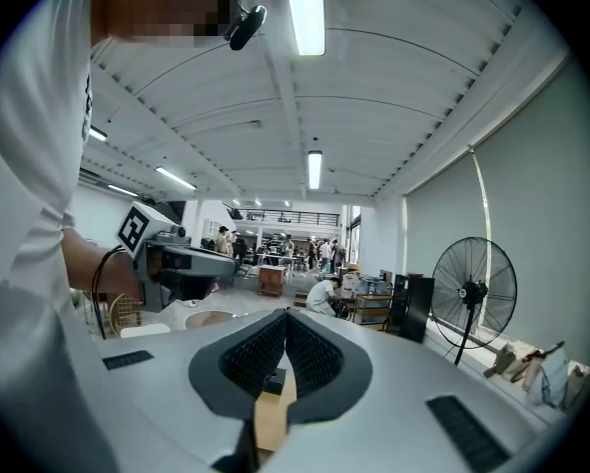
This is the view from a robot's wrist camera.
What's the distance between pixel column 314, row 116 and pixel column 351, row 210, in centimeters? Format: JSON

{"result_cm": 399.1}

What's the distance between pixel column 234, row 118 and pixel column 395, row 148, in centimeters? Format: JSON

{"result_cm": 240.5}

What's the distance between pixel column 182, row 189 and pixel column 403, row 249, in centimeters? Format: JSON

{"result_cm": 621.7}

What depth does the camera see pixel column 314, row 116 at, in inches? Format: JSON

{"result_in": 61.6}

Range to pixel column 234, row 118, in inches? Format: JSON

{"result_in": 62.6}

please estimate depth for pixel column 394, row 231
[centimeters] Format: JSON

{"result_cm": 281.5}

